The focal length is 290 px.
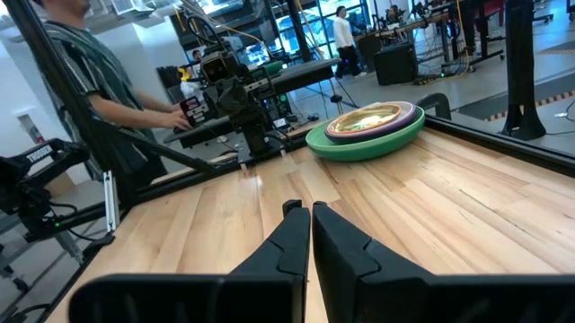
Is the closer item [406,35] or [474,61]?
[474,61]

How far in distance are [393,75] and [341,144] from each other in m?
4.673

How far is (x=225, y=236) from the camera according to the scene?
1.563 feet

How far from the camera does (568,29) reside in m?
4.550

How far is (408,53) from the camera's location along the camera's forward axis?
442.9 centimetres

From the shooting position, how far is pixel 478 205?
0.358 metres

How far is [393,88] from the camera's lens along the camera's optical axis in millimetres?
4542

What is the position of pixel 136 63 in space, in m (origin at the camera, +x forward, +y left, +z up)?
(5.647, 2.907, 1.973)

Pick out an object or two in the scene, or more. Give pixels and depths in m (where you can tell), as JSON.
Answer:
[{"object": "person", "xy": [99, 81]}, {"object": "plates", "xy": [367, 128], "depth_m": 0.576}]

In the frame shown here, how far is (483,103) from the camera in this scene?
2.953 meters

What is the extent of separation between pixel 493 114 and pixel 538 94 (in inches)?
20.95

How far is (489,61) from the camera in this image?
433.7cm

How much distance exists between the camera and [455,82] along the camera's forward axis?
3904 mm

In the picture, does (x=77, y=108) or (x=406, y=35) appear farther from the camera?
(x=406, y=35)

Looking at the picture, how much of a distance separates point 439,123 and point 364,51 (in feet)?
17.535

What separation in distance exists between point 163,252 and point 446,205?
444 mm

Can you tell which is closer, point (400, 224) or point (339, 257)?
point (339, 257)

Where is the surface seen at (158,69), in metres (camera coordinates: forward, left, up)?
(5.730, 2.499, 1.873)
